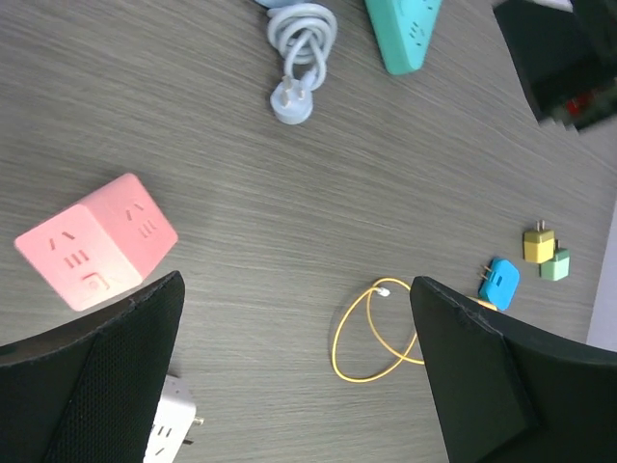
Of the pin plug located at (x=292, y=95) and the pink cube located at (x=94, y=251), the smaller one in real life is the pin plug.
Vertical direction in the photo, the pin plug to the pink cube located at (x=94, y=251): down.
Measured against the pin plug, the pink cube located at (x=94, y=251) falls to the left in the image.
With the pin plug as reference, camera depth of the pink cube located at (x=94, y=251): closer.
